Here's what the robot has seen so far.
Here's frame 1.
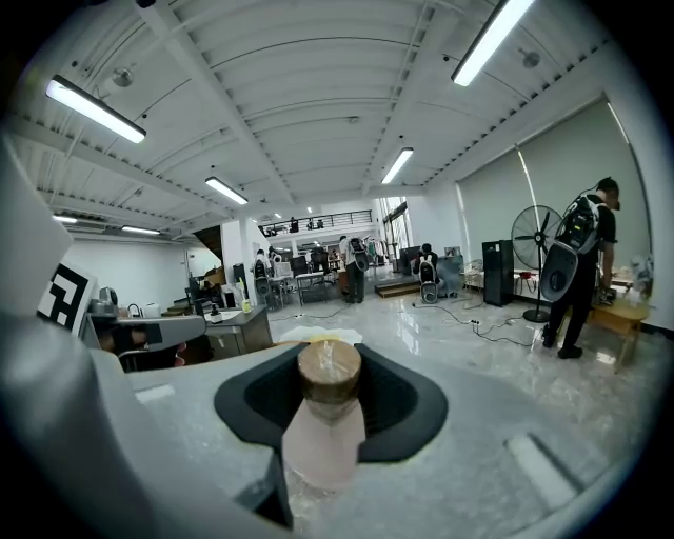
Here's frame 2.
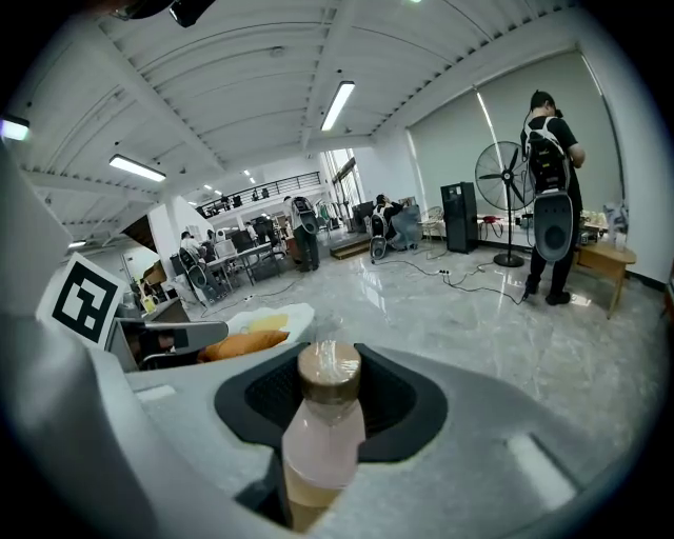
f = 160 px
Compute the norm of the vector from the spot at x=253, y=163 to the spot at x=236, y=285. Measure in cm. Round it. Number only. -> 287
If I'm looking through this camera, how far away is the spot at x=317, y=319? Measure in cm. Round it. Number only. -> 155
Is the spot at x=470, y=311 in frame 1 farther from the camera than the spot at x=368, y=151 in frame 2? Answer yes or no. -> No
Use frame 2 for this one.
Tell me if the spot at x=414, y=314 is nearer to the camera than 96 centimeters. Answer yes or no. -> No
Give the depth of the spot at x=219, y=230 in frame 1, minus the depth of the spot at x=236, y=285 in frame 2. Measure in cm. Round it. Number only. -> 91
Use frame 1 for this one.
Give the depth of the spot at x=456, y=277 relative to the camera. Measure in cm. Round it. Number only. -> 297
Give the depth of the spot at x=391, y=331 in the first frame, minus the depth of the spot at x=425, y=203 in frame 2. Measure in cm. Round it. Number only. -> -108
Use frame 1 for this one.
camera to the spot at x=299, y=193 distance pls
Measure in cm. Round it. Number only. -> 373
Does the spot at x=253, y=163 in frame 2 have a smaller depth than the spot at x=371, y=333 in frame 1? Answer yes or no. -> No
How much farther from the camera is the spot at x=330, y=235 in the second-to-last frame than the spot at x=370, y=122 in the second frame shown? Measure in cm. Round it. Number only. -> 315
